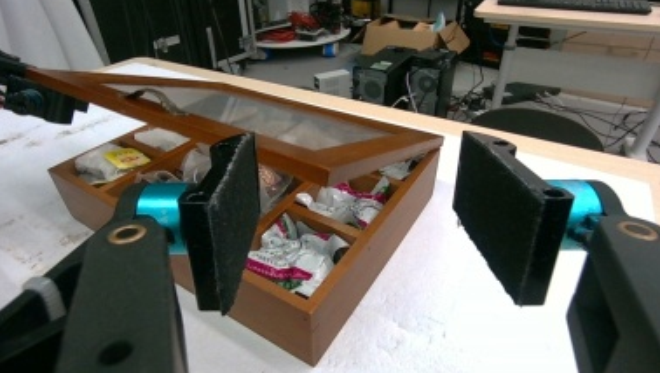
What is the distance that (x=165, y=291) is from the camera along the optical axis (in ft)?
0.191

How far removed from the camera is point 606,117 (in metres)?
1.895

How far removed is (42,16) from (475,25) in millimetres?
2413

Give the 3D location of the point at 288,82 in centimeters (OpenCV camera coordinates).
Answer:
(-26.5, -67.1, 244.0)

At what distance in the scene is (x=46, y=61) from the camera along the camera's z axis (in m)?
1.698

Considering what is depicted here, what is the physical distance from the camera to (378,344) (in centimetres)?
23.0

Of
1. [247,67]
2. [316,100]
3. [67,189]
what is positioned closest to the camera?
[67,189]

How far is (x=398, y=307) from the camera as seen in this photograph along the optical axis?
251mm

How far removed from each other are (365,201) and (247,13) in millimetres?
2649

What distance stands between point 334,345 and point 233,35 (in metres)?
2.657

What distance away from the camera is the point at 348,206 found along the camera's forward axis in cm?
25.8

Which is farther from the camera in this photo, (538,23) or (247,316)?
(538,23)

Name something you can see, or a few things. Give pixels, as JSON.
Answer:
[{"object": "lid", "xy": [247, 119]}]

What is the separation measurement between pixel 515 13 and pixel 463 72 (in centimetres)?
131.7

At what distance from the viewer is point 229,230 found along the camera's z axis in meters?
0.086

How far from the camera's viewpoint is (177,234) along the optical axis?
0.082m

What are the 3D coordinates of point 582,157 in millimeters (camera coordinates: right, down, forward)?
(289, -33, 434)

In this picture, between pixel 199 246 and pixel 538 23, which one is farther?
pixel 538 23
